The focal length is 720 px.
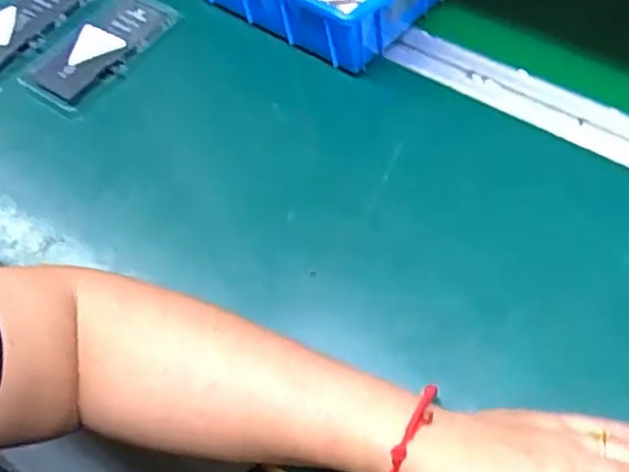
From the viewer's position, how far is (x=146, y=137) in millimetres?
586

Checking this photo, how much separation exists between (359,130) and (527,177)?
5.20 inches

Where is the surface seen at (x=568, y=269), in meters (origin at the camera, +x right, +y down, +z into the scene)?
(0.163, 0.022, 0.446)

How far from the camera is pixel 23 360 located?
38.3 centimetres

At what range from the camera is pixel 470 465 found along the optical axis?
0.360 m

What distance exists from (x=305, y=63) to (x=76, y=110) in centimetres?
18.6

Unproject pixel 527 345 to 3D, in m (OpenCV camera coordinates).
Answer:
(0.135, 0.069, 0.444)

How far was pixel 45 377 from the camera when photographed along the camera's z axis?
0.394m

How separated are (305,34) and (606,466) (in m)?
0.387

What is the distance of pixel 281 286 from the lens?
49.1cm

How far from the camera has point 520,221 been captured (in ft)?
1.523

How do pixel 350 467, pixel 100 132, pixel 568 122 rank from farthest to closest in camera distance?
pixel 100 132, pixel 568 122, pixel 350 467

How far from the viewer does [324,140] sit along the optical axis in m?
0.547

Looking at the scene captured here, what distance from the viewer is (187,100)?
1.951ft

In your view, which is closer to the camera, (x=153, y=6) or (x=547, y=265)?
(x=547, y=265)

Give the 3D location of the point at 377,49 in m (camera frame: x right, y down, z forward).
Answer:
(0.052, -0.153, 0.582)

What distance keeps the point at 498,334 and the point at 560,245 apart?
2.77 inches

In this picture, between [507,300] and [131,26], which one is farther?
[131,26]

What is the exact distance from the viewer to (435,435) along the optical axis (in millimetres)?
371

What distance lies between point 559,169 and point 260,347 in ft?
0.783

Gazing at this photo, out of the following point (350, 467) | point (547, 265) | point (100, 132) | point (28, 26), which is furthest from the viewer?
point (28, 26)

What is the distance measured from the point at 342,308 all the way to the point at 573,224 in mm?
162

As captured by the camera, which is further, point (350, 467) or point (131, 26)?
point (131, 26)
